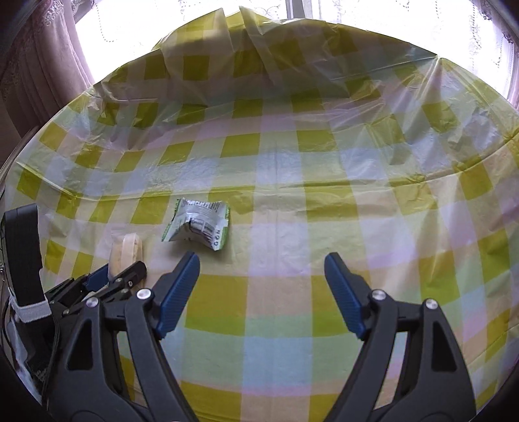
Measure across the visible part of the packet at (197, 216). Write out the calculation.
Real span: about 4.0 cm
Edges: (193, 240), (200, 201)
Span in pixels = sqrt((200 - 193)^2 + (240 - 201)^2) = 40 px
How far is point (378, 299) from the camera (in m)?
0.06
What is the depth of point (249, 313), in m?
0.15
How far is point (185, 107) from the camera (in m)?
0.35
